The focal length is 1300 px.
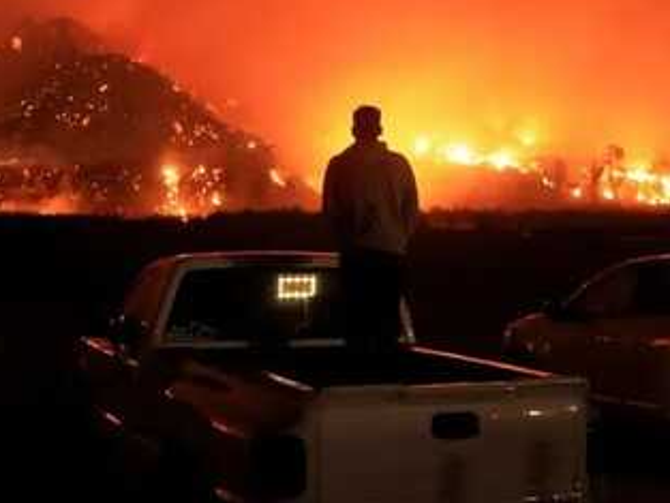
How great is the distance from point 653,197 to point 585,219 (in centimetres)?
3149

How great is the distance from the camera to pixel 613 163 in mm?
80069

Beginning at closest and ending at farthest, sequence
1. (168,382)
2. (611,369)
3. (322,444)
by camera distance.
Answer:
(322,444)
(168,382)
(611,369)

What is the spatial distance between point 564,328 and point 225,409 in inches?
240

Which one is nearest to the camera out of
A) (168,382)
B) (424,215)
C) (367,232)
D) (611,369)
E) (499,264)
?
(168,382)

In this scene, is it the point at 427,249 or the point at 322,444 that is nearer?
the point at 322,444

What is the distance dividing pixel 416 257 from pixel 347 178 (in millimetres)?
20571

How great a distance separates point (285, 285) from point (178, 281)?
2.63 feet

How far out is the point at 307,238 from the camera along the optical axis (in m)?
32.2

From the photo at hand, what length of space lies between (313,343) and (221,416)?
202 centimetres

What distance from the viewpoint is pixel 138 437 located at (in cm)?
697

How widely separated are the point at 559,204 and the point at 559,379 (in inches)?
2861

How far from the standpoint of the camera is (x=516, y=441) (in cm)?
541

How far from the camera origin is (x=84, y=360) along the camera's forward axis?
28.5ft

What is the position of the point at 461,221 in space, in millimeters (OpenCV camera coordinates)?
(4642, -1110, 48159)

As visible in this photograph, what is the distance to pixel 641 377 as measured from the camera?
10088mm

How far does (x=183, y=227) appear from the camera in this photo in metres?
30.5

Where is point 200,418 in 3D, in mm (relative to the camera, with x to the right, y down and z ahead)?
(-609, 751, 5911)

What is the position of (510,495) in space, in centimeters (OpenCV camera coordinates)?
(71, 99, 540)

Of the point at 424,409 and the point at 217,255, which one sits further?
the point at 217,255

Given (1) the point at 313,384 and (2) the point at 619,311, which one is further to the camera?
(2) the point at 619,311

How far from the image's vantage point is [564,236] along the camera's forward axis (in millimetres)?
31485

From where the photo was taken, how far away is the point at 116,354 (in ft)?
25.1
